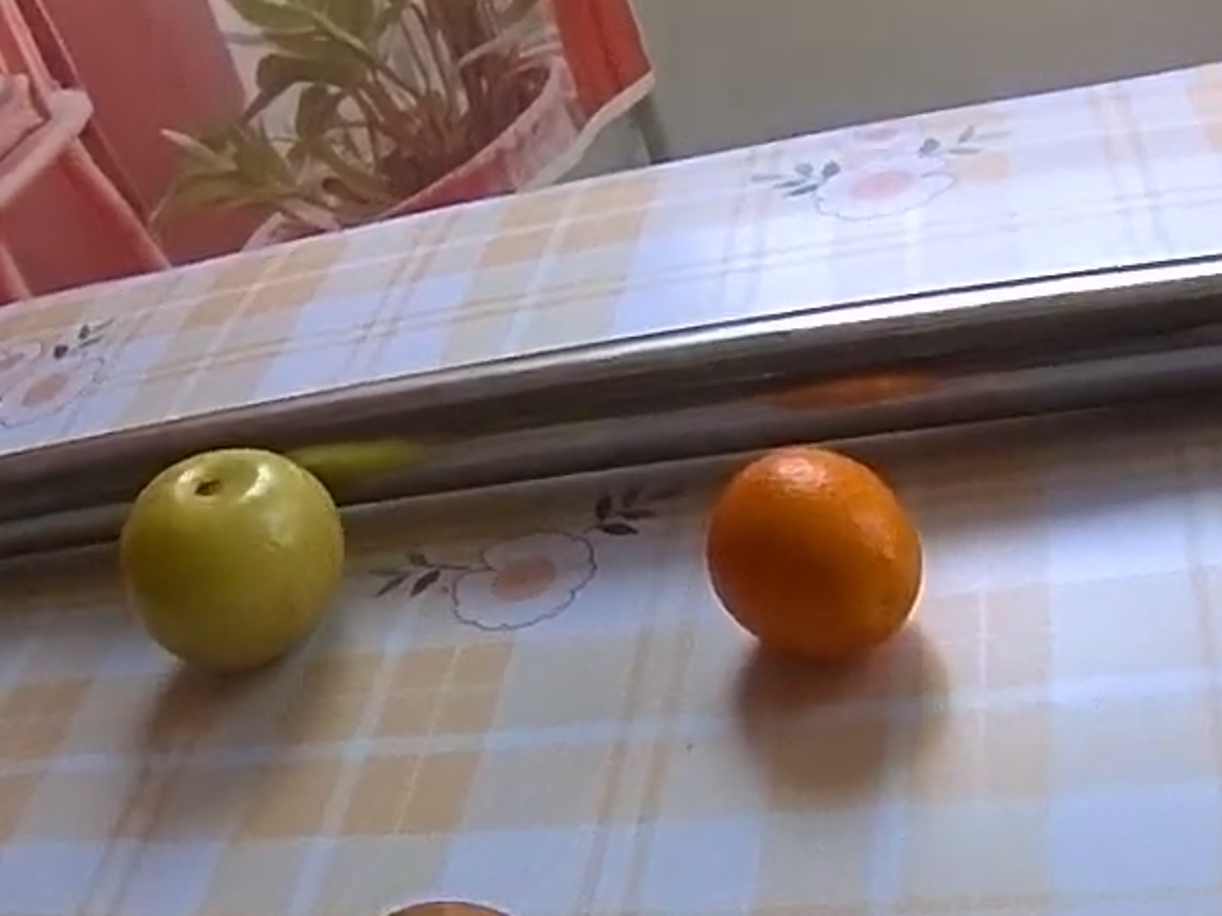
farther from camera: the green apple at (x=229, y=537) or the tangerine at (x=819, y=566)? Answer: The green apple
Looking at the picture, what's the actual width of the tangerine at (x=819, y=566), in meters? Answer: About 0.039 m
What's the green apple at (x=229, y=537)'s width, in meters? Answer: About 0.047 m
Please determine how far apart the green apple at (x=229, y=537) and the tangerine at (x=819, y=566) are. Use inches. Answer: About 4.7 in
